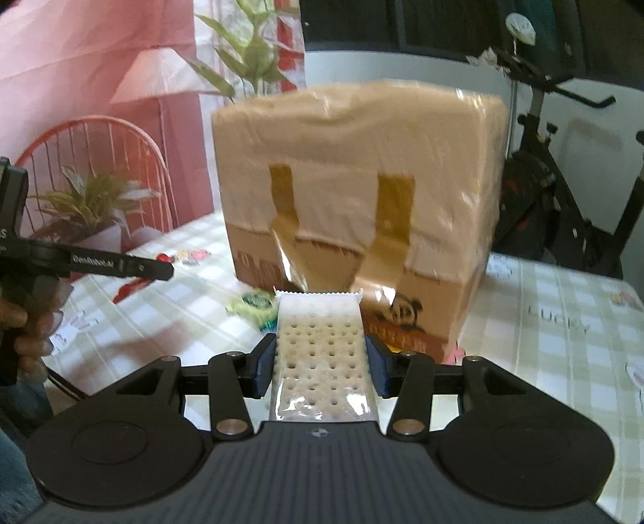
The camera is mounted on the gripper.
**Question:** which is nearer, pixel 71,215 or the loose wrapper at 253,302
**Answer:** the loose wrapper at 253,302

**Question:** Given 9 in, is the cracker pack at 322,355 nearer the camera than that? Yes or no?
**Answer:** Yes

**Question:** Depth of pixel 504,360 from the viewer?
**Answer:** It's about 23.8 cm away.

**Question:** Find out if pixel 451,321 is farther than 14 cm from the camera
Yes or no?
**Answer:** Yes

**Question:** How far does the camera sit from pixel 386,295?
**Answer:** Close to 19.2 cm.

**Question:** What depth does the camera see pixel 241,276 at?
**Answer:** The depth is 38.8 cm.

